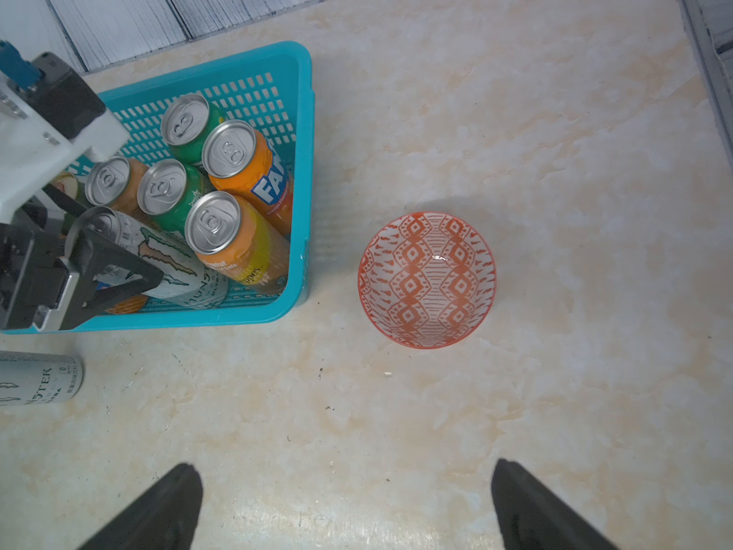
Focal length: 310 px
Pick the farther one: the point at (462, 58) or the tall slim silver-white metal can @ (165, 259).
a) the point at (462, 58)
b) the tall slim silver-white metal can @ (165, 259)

a)

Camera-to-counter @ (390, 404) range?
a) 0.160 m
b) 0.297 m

b)

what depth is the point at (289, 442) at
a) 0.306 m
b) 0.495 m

a)

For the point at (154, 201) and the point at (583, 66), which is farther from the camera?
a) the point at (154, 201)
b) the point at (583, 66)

b)

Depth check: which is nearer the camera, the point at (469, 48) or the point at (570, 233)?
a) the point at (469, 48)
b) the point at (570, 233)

b)

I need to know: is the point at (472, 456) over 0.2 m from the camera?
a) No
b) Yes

b)

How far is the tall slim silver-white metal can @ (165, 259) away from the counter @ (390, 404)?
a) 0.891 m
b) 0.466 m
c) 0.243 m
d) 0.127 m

c)

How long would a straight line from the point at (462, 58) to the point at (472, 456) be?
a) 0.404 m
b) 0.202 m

a)

